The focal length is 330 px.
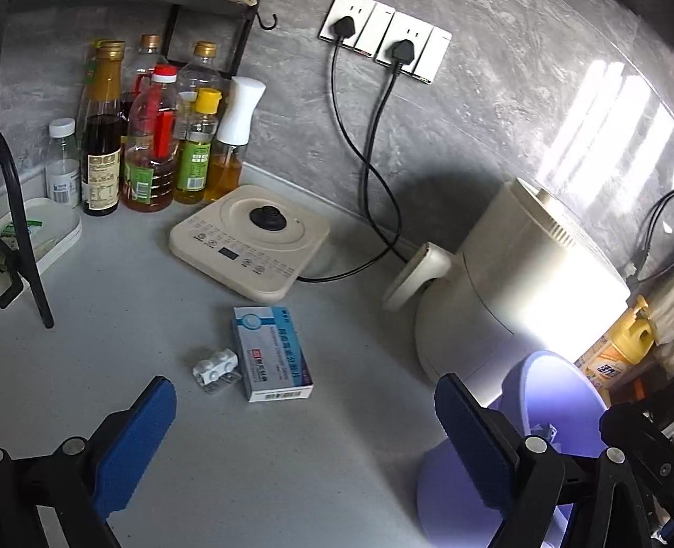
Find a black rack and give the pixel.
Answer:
(5, 169)

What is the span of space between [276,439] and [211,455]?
0.209ft

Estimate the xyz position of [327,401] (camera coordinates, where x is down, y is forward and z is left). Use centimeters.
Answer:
(13.4, 32.8, 0.8)

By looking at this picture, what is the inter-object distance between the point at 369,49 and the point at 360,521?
57.1cm

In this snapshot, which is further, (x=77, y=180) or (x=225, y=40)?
(x=225, y=40)

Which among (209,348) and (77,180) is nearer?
(209,348)

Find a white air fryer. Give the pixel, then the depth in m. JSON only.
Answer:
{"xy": [517, 276], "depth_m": 0.303}

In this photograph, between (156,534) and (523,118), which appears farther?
(523,118)

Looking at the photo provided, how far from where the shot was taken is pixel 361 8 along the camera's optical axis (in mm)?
357

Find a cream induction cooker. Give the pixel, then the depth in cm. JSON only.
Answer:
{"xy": [251, 241], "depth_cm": 42.9}

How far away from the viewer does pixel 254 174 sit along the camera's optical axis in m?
0.543

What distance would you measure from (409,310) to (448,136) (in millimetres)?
276

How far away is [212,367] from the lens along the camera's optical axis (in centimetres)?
27.8

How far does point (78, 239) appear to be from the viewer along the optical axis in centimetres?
33.4

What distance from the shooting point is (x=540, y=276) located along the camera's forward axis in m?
0.285

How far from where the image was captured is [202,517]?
0.630ft

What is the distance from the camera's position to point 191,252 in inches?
14.51

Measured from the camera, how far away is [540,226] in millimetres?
279

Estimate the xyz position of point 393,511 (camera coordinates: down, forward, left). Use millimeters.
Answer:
(231, 258, -62)

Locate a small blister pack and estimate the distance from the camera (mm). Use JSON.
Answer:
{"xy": [215, 369], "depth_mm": 278}

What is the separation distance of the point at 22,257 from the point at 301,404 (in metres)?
0.303
